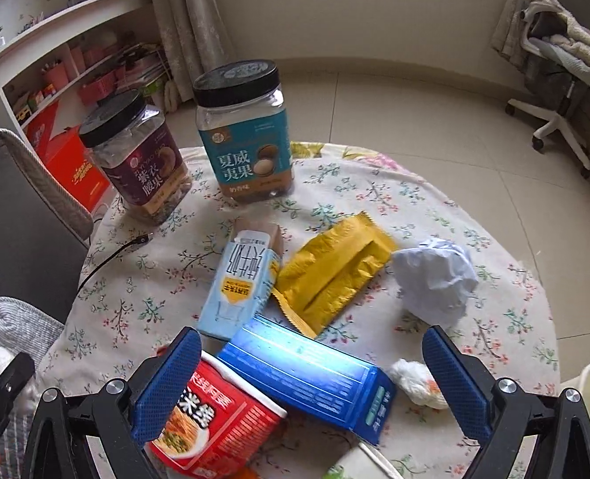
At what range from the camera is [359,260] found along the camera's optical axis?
254 millimetres

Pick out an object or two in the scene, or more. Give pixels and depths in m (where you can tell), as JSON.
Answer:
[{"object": "red noodle cup", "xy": [213, 425], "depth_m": 0.140}, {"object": "crumpled paper ball", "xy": [439, 282], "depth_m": 0.187}, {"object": "small tissue", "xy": [417, 383], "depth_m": 0.171}, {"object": "office chair", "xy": [580, 69]}, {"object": "light blue milk carton", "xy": [243, 284], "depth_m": 0.235}, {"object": "blue box", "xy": [309, 376], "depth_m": 0.169}]

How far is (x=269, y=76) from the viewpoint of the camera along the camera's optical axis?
0.756ft

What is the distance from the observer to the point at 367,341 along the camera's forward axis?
22.5 cm

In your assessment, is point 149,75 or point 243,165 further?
point 149,75

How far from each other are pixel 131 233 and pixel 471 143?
1.056 m

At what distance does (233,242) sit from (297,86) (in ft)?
3.844

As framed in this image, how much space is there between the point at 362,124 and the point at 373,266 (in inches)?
31.59

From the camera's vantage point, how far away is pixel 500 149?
780 millimetres

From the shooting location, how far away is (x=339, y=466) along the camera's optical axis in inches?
5.37

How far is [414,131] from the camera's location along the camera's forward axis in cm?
85.8

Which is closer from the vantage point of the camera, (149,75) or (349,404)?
(349,404)

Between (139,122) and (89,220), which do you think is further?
(89,220)

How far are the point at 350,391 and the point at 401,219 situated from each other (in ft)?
0.678

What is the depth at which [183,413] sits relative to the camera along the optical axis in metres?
0.142

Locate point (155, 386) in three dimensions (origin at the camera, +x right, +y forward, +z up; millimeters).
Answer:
(-46, 69, -46)

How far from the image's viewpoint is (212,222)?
318 millimetres

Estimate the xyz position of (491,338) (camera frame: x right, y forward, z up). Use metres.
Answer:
(0.192, 0.201, -0.095)
